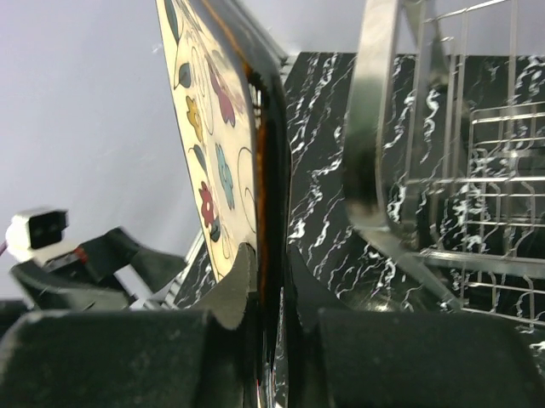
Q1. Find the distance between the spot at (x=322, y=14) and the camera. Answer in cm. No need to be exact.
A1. The spot at (x=322, y=14) sits 67 centimeters from the camera.

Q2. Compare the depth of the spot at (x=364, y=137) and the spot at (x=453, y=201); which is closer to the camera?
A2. When the spot at (x=364, y=137) and the spot at (x=453, y=201) are compared by distance to the camera, the closer is the spot at (x=364, y=137).

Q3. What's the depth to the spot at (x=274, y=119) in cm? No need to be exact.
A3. The spot at (x=274, y=119) sits 8 centimeters from the camera.

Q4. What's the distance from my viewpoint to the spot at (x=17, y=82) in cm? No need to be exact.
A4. From where the picture was taken, the spot at (x=17, y=82) is about 54 centimeters away.

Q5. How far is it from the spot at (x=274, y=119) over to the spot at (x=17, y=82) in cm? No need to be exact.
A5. The estimated distance from the spot at (x=17, y=82) to the spot at (x=274, y=119) is 65 centimeters.

